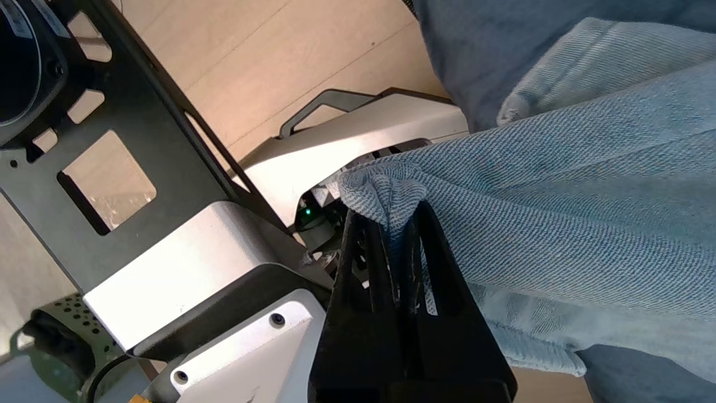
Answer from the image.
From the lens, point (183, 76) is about 111.2 cm away.
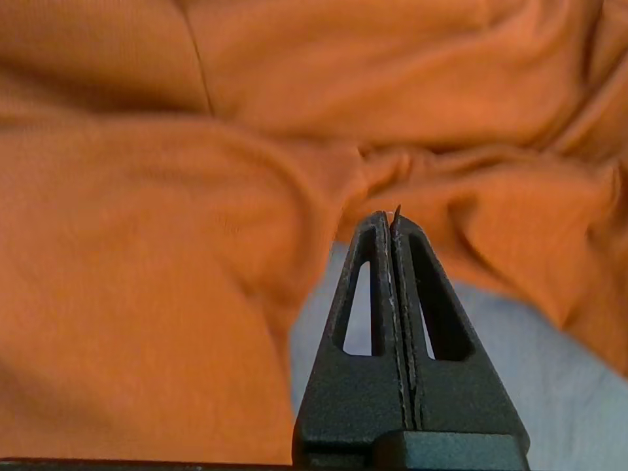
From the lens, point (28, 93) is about 15.6 cm away.
